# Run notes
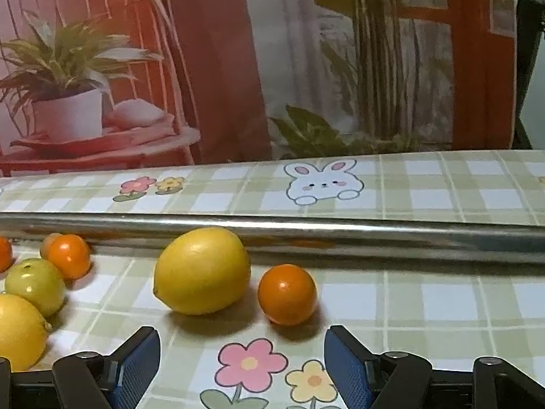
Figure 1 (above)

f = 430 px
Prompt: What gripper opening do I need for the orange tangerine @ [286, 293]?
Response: 3.6 cm

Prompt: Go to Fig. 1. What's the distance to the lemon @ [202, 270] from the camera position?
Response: 25.9 cm

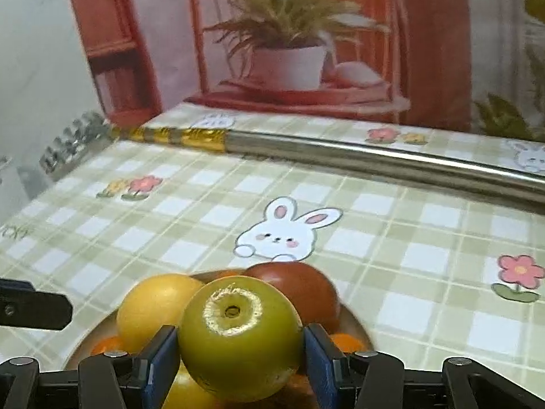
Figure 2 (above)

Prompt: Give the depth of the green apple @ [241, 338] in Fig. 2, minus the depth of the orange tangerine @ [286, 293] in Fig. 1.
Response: -12.5 cm

